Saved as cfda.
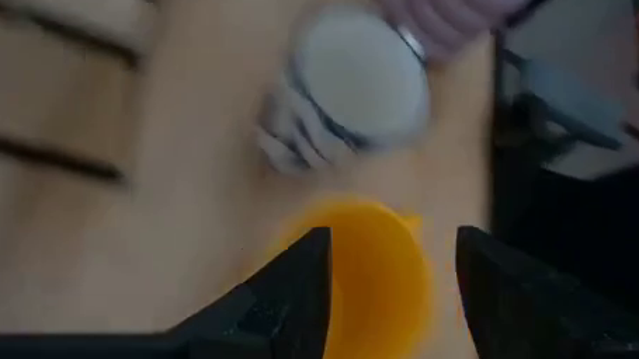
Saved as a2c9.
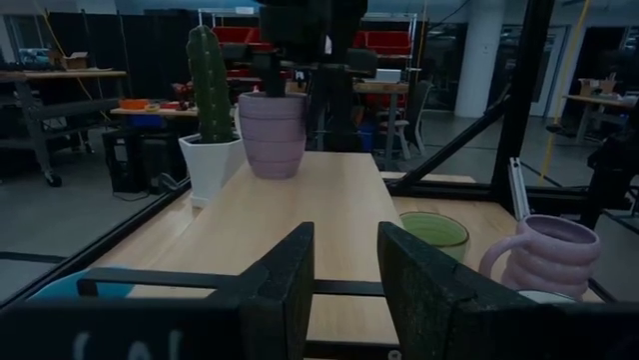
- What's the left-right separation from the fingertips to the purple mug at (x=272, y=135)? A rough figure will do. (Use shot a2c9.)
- left: 7 cm
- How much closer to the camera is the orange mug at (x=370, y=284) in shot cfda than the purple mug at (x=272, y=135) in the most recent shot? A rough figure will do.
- 12 cm
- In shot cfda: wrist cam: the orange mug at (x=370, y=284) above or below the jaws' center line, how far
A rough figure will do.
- down: 10 cm
